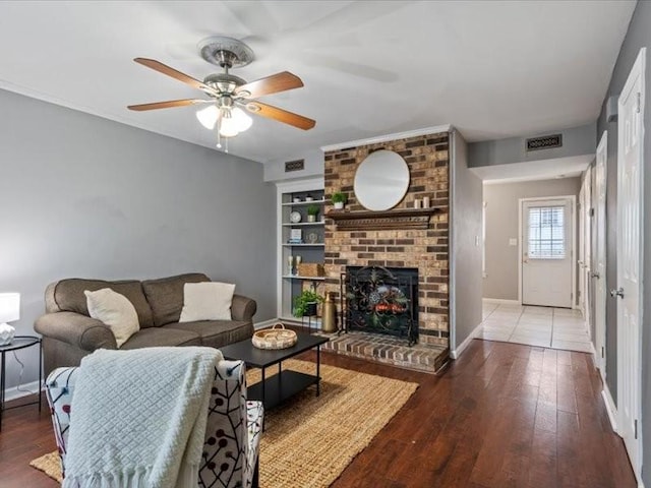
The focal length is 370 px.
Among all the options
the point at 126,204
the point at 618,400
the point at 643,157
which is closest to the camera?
the point at 643,157

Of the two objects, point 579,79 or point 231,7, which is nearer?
point 231,7

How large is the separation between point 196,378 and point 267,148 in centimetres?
396

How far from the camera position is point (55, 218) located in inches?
124

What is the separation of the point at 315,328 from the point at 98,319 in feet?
9.62

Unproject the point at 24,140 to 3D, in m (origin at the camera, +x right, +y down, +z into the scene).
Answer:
(-2.45, -0.84, 2.98)

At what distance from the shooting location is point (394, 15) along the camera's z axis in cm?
198

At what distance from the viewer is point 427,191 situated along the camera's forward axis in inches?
156

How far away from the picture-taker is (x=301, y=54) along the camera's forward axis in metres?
2.38

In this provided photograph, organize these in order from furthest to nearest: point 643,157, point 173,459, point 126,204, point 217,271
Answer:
point 217,271 > point 126,204 > point 643,157 > point 173,459

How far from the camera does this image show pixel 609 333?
2775 millimetres

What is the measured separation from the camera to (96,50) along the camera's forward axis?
2.33 meters

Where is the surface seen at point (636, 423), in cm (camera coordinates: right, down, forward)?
(156, 90, 184)

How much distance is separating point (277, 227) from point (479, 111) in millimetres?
3297

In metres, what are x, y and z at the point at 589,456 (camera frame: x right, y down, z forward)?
(1.52, 1.23, 2.10)

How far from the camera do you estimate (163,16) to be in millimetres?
1985

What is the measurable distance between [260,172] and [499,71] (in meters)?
3.57

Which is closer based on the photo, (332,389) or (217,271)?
(332,389)

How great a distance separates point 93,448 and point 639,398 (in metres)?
2.35

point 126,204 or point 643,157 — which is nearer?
point 643,157

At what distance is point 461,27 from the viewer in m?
2.10

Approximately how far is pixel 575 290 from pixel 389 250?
4.54 metres

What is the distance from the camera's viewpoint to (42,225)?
3.06 meters
